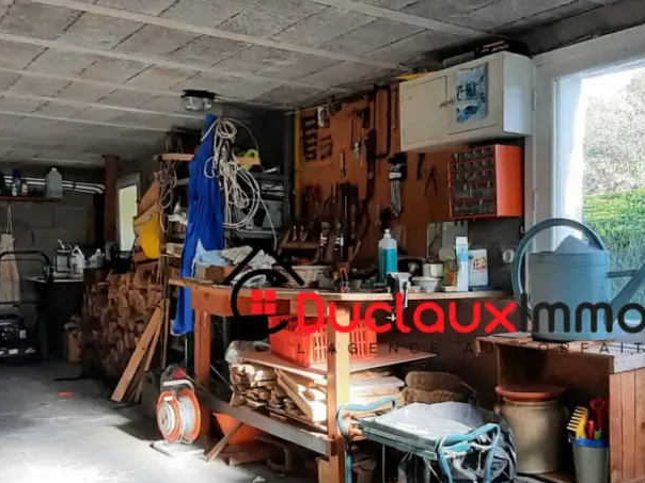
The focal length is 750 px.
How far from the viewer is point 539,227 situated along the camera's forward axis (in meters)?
3.18

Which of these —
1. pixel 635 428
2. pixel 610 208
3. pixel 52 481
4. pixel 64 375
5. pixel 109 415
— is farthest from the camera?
pixel 64 375

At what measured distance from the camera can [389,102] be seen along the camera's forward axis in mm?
4552

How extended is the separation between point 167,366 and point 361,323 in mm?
2666

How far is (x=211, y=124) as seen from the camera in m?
5.39

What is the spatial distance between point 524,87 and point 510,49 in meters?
0.21

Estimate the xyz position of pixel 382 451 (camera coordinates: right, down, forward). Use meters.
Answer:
(0.29, 1.01, 3.51)

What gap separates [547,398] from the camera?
9.74 ft

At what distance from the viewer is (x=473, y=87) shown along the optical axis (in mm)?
3567

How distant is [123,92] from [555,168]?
3029 mm

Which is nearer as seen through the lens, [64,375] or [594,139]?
[594,139]

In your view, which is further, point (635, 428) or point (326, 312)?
point (326, 312)

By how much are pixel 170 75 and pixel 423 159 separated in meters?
1.60

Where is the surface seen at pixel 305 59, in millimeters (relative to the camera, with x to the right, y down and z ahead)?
(-74, -981, 4185)

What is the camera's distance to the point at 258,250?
15.6 ft

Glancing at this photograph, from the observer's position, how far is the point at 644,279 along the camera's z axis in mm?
2853

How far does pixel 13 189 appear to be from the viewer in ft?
30.4

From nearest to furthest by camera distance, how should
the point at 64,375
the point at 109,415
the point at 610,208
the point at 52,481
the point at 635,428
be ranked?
1. the point at 635,428
2. the point at 610,208
3. the point at 52,481
4. the point at 109,415
5. the point at 64,375

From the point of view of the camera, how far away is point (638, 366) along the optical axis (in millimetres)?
2682

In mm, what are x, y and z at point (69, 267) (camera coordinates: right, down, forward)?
(-2934, 326, 9386)

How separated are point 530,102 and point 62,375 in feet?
19.1

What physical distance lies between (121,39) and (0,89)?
1.65 meters
